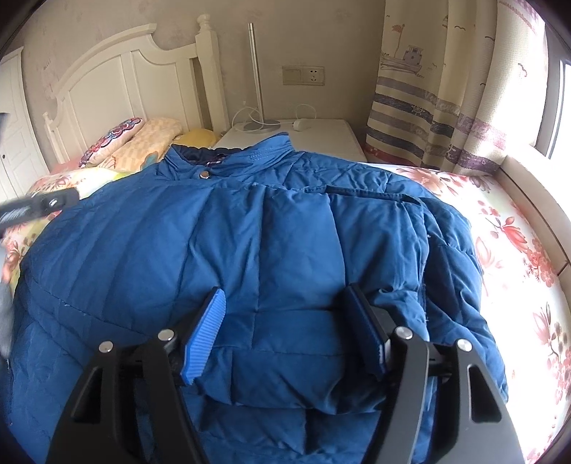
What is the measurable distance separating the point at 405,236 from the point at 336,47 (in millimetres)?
934

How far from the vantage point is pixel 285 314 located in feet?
0.319

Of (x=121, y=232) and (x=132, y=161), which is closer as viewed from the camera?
(x=121, y=232)

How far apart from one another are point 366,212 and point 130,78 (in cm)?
124.3

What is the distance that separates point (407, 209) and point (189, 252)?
135 millimetres

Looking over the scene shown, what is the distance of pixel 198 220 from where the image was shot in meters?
0.140

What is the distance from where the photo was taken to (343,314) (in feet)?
0.312

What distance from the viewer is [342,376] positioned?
0.074 m

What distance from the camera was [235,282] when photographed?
0.357 feet

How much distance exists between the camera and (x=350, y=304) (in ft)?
0.297

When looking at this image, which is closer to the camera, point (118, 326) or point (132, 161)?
point (118, 326)

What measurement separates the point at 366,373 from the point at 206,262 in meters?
0.096

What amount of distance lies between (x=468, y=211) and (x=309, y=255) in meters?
0.242

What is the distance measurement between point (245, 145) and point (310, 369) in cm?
74.1

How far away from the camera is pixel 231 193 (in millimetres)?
157

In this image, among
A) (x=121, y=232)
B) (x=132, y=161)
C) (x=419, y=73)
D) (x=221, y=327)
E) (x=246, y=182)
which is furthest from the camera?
(x=132, y=161)

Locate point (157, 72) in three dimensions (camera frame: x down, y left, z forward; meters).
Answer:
(-0.736, 0.590, 0.700)

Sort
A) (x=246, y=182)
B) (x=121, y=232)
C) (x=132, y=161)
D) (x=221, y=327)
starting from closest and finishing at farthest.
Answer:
(x=221, y=327) < (x=121, y=232) < (x=246, y=182) < (x=132, y=161)

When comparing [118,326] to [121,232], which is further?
[121,232]

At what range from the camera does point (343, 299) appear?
0.098 m

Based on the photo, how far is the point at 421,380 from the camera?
45 millimetres

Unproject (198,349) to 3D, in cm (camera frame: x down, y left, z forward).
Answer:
(4.4, 3.2, 7.1)

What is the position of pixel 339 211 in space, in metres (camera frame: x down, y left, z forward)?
(-0.013, -0.033, 0.135)
